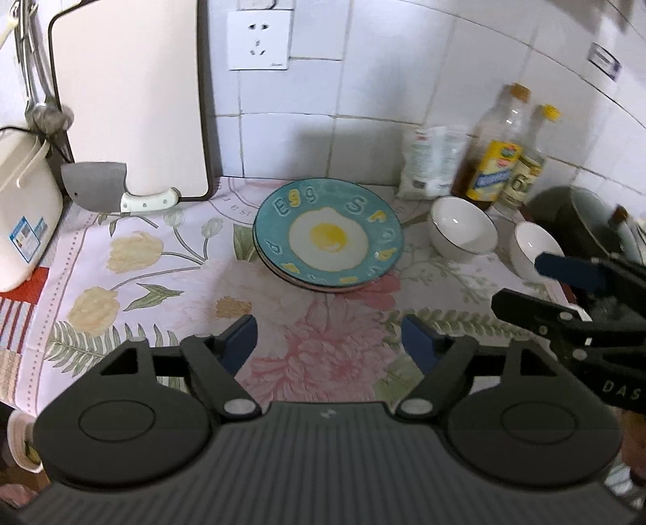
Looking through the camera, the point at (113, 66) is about 300 millimeters away.
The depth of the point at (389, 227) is 446 millimeters.
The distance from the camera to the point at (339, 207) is 477 millimeters.
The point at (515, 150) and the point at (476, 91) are 124 millimeters apart.
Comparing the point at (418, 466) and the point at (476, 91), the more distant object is the point at (476, 91).
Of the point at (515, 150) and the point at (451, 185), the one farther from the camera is the point at (451, 185).
